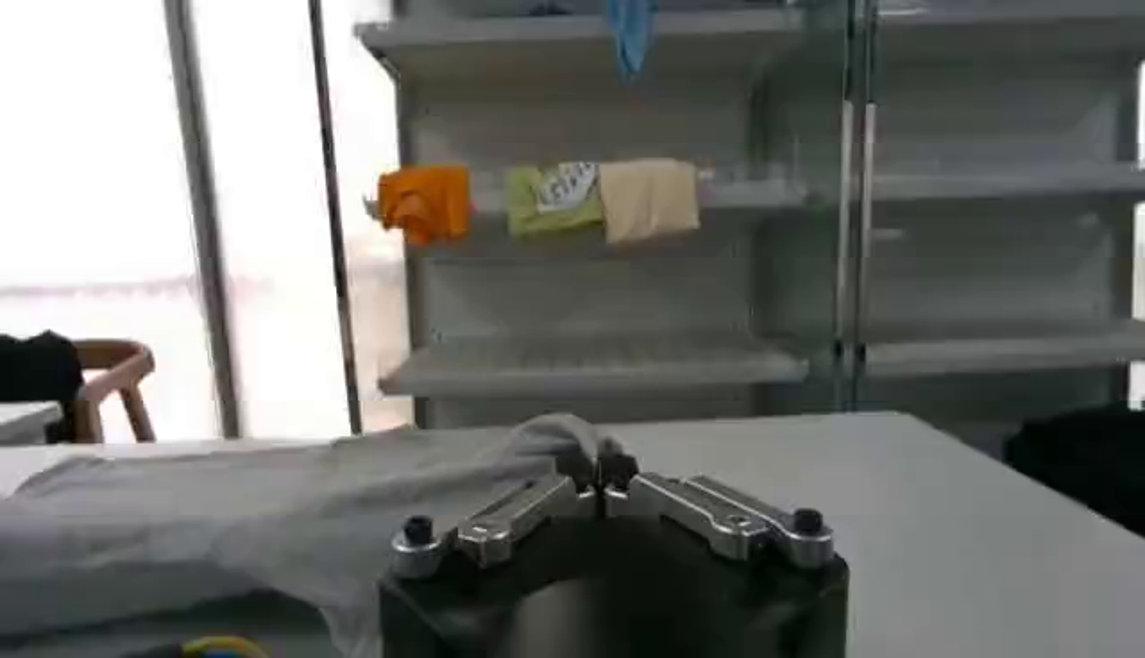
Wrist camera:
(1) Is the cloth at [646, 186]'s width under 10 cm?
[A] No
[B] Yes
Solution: A
